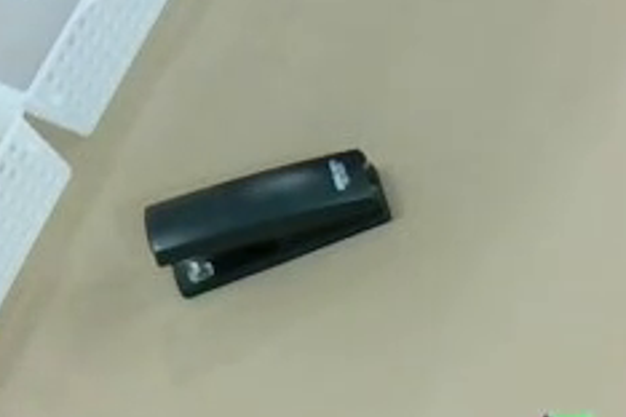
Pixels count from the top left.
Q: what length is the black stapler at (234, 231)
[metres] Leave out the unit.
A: 0.112
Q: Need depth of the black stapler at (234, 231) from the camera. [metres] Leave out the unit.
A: 0.465
